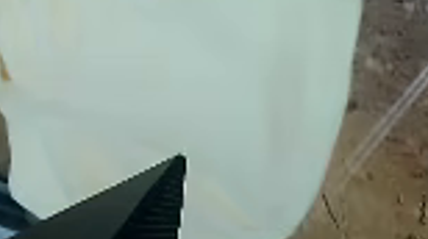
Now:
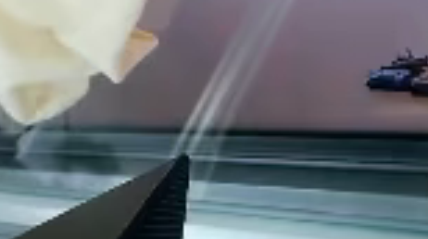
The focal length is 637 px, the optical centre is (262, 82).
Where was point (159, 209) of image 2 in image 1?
on the gripper
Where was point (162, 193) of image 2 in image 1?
on the gripper
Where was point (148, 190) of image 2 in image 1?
on the gripper
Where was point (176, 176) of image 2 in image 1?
on the gripper
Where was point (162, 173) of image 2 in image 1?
on the gripper
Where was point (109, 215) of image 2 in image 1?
on the gripper
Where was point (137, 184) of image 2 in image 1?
on the gripper
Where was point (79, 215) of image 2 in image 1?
on the gripper
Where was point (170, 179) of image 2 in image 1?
on the gripper
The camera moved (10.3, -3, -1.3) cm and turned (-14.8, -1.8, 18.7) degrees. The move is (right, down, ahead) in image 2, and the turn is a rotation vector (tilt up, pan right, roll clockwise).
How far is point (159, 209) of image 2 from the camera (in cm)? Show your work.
Match in image 1: it moves with the camera, so can't triangulate
Depth by eye ≈ 14.4 cm
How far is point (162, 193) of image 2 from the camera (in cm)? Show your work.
Match in image 1: it moves with the camera, so can't triangulate
Depth by eye ≈ 14.5 cm
